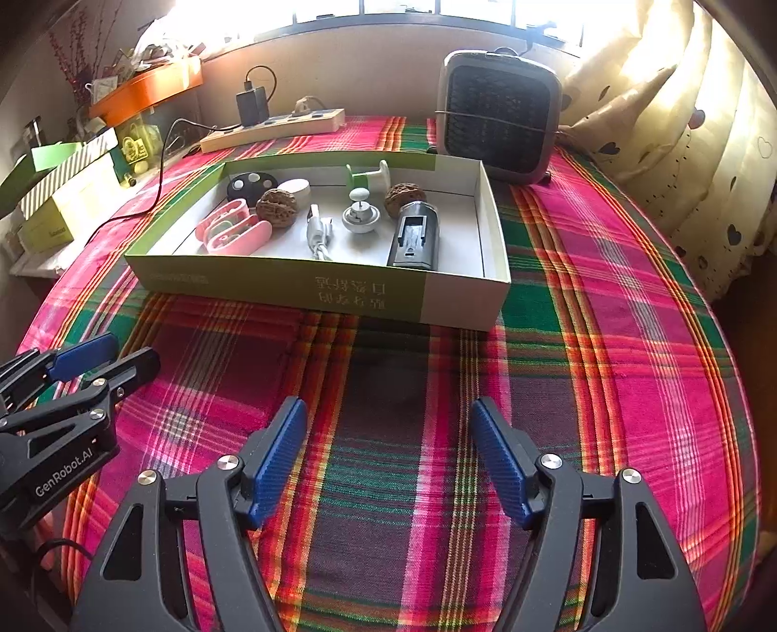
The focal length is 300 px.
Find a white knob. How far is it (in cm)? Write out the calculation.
Position in the image: (360, 217)
Endpoints: (348, 207), (380, 218)
Apparent span = √((380 − 348)² + (218 − 207)²) = 34 px
Real span ≈ 2.2 cm
Distance from the camera = focal length × real span ÷ apparent span = 300 × 2.2 ÷ 34 = 19.4 cm
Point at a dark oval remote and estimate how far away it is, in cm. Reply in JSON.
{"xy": [253, 185], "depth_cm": 21.6}
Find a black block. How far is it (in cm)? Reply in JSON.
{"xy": [413, 236], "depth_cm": 16.0}
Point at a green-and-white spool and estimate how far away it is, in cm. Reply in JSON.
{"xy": [364, 178], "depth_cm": 20.1}
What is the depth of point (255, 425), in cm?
11.8
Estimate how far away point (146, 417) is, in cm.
11.6
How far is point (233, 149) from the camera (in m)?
0.374
